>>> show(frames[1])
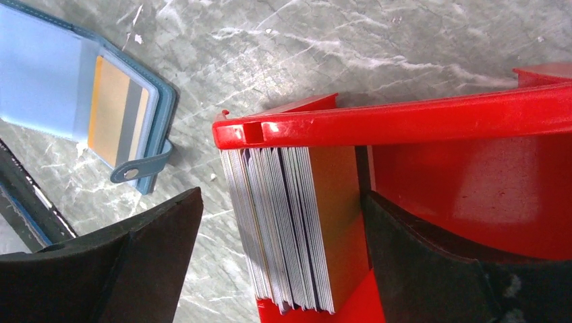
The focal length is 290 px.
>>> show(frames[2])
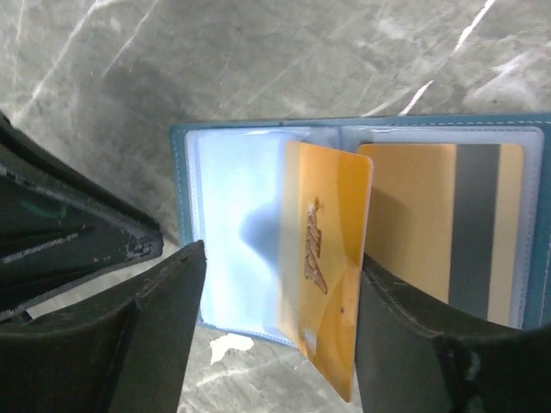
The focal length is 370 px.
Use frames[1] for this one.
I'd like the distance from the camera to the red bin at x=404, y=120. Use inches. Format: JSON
{"value_in": 3.0}
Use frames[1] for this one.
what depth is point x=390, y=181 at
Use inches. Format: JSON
{"value_in": 6.2}
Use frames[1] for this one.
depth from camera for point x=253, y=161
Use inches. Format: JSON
{"value_in": 4.7}
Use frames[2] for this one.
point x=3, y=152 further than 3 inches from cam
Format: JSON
{"value": true}
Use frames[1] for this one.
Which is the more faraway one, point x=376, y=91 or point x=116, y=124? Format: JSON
{"value": "point x=116, y=124"}
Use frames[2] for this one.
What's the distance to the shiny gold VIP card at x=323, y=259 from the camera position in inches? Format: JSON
{"value_in": 5.3}
